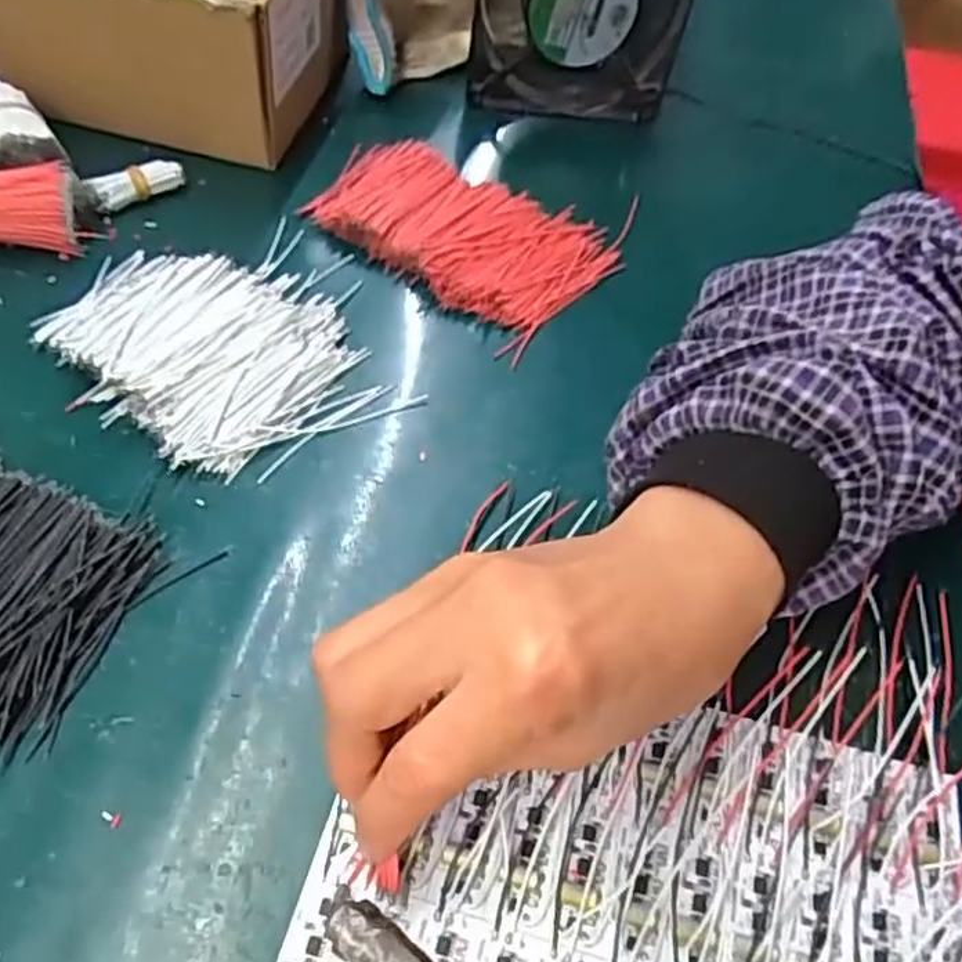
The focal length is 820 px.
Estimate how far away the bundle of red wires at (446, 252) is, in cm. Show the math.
Endpoints: (371, 148), (585, 295)
Physical size ~ 13.7 cm
Apparent size = sqrt((585 - 371)**2 + (295 - 148)**2) = 260 px
Distance = focal length * physical size / apparent size = 820 * 13.7 / 260 = 43.2 cm
